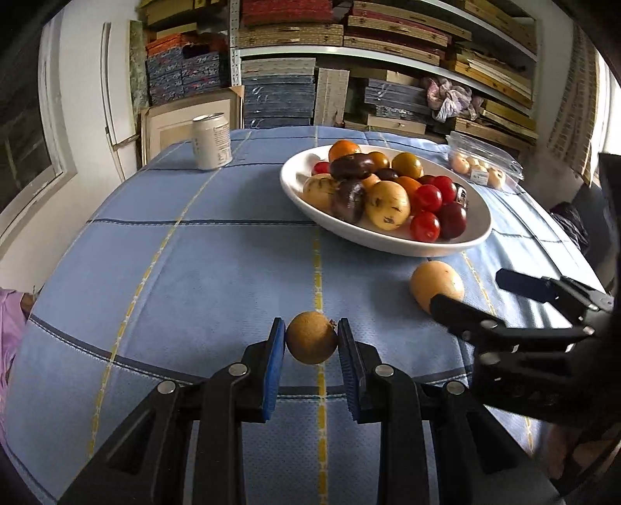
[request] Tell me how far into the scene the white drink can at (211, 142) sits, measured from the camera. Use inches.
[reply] Roughly 12.2 inches
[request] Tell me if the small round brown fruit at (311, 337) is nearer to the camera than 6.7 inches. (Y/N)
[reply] Y
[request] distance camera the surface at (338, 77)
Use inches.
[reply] Roughly 38.4 inches
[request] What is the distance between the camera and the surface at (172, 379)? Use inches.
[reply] Roughly 4.9 inches
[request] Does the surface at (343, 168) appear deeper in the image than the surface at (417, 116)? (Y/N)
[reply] N
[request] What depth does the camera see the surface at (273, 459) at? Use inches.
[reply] Roughly 3.8 inches
